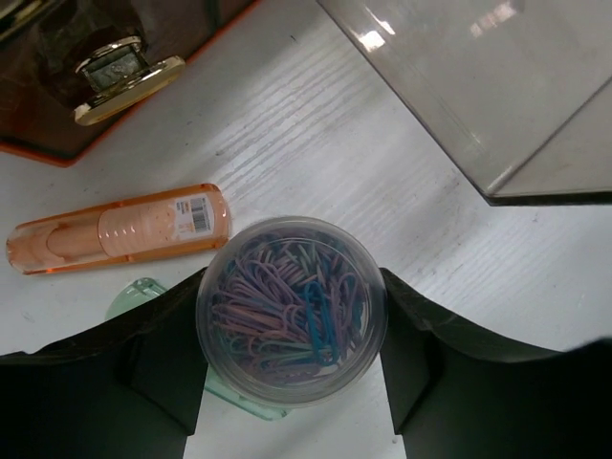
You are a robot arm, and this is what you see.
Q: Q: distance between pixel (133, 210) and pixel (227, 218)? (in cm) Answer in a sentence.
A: Going straight from pixel (133, 210) to pixel (227, 218) covers 3.6 centimeters.
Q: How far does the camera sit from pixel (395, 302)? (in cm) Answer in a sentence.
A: In this image, the depth of pixel (395, 302) is roughly 10.8 centimeters.
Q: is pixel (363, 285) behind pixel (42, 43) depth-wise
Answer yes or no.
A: yes
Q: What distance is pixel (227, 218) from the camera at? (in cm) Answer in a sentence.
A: The distance between the lens and pixel (227, 218) is 15.1 centimeters.
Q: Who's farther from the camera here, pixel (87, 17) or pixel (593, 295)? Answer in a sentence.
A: Seen from the camera, of pixel (87, 17) and pixel (593, 295) the further one is pixel (593, 295).
